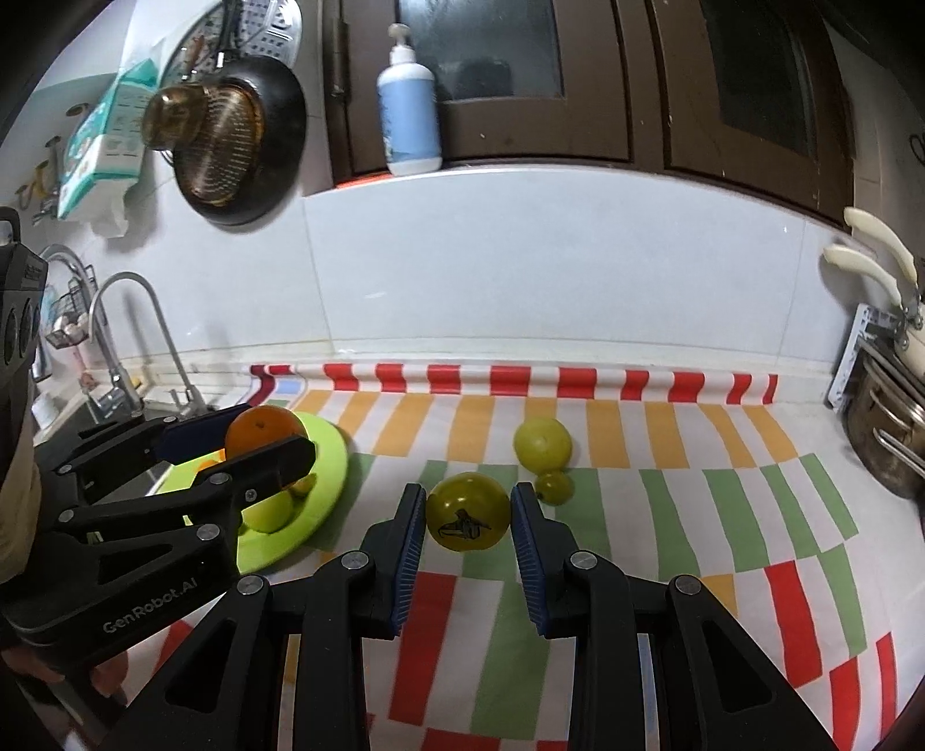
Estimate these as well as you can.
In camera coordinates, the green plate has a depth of 22.5 cm.
